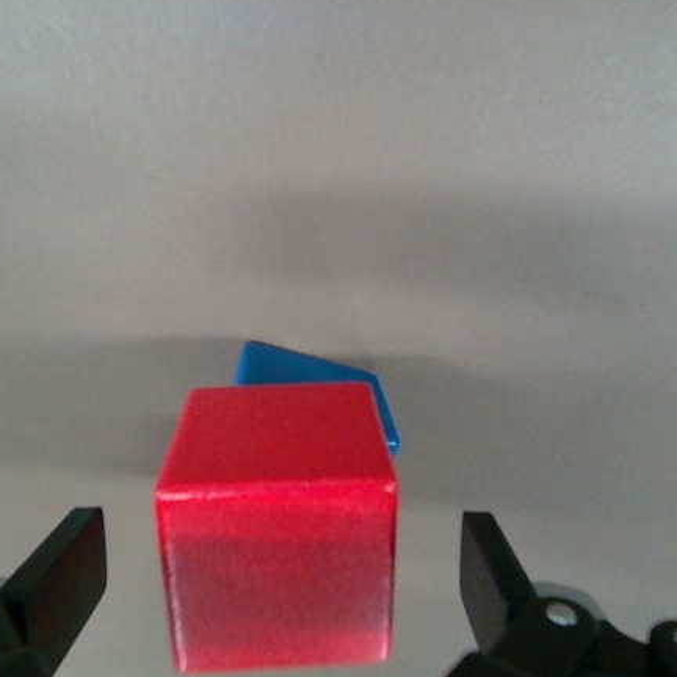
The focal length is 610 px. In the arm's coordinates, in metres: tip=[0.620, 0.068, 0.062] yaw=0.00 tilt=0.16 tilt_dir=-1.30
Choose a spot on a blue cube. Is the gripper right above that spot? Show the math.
Blue cube: pixel (275, 365)
Spot straight below the gripper: (289, 527)
Offset right in the image: about -0.005 m
Offset up in the image: about 0.026 m
Image right, in the arm's axes = (cos(yaw), sin(yaw)) = (cos(0.00), sin(0.00)) = (1.000, 0.000)
Image up, in the arm's axes = (-sin(yaw), cos(yaw)) = (0.000, 1.000)
Move = offset right * image right + offset up * image up = -0.005 * (1.000, 0.000) + 0.026 * (0.000, 1.000) = (-0.005, 0.026) m
Goal = tip + move = (0.620, 0.068) + (-0.005, 0.026) = (0.615, 0.094) m
Distance to move = sqrt((-0.005)^2 + 0.026^2) = 0.026 m
Lined up (within 0.02 m)? 0.026 >= 0.02, so no
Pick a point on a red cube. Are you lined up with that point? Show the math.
Red cube: pixel (275, 539)
Spot straight below the gripper: (289, 527)
Offset right in the image: about -0.002 m
Offset up in the image: about 0.019 m
Image right, in the arm's axes = (cos(yaw), sin(yaw)) = (cos(0.00), sin(0.00)) = (1.000, 0.000)
Image up, in the arm's axes = (-sin(yaw), cos(yaw)) = (0.000, 1.000)
Move = offset right * image right + offset up * image up = -0.002 * (1.000, 0.000) + 0.019 * (0.000, 1.000) = (-0.002, 0.019) m
Goal = tip + move = (0.620, 0.068) + (-0.002, 0.019) = (0.618, 0.087) m
Distance to move = sqrt((-0.002)^2 + 0.019^2) = 0.019 m
Lined up (within 0.02 m)? 0.019 < 0.02, so yes
